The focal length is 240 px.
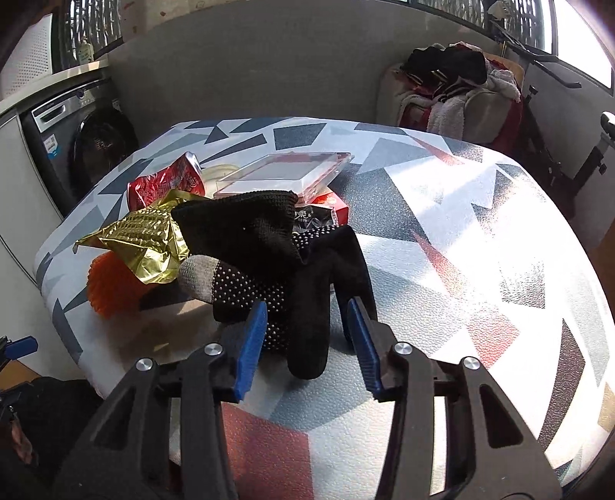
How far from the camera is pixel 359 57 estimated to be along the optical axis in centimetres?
85.8

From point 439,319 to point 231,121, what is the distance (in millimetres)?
603

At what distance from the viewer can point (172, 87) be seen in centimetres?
81.1

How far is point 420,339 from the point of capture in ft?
0.447

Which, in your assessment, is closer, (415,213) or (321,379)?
(321,379)

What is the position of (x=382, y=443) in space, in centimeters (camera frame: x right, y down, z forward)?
(4.2, 11.0, 9.3)

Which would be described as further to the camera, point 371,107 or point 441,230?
point 371,107

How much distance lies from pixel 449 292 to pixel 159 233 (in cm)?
21.2

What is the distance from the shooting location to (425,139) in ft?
1.245

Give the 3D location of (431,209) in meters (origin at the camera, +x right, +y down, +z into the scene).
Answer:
(0.134, -0.041, 0.230)

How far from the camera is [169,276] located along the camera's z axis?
4.58 inches

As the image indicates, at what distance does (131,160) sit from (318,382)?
23.62 inches

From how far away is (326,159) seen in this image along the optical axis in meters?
0.253

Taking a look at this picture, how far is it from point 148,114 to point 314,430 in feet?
4.479

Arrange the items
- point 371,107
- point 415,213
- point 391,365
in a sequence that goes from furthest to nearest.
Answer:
point 371,107 → point 415,213 → point 391,365

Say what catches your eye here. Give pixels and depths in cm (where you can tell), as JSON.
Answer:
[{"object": "patterned table", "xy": [480, 239], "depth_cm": 19.4}, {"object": "black dotted glove", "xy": [269, 239], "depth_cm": 12.9}, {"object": "crushed red can", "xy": [169, 185]}, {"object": "orange foam net", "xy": [112, 285]}, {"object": "gold wrapper", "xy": [142, 235], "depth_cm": 12.8}, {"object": "clear plastic box", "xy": [284, 172]}]

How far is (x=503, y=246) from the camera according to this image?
0.184m

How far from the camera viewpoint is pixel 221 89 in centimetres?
89.7
